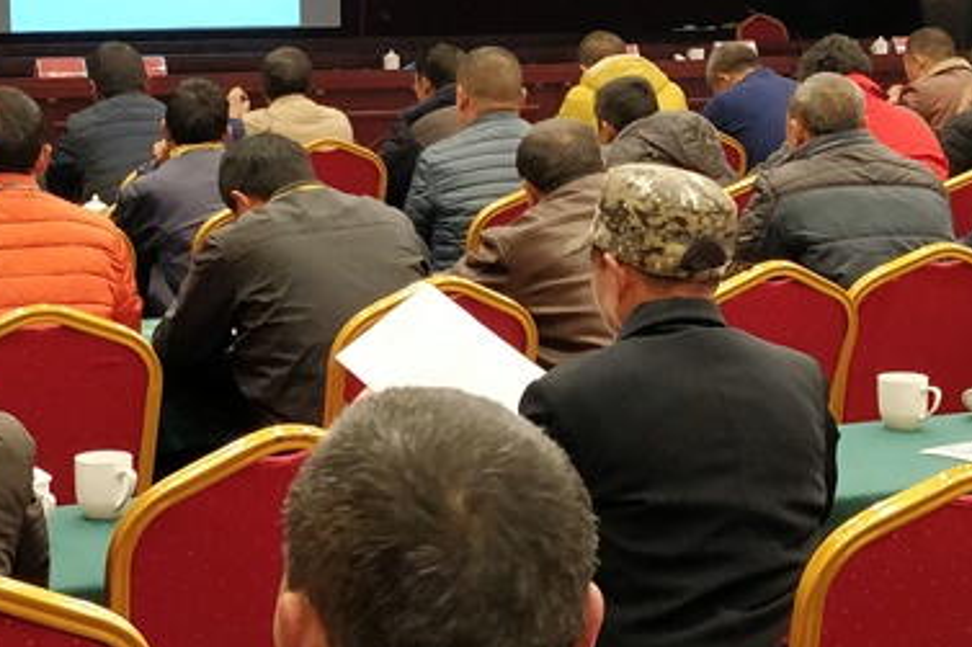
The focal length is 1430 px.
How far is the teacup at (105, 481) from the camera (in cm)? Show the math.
Endpoints: (105, 449), (105, 520)
Actual size ~ 10.1 cm
Size in the image = 520 - 449 = 71 px
Distance = focal length * actual size / size in the image = 1430 * 10.1 / 71 = 203.4 cm
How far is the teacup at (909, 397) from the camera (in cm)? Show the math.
Endpoints: (876, 397), (941, 397)
Actual size ~ 10.7 cm
Size in the image = 941 - 876 = 65 px
Distance = focal length * actual size / size in the image = 1430 * 10.7 / 65 = 235.4 cm
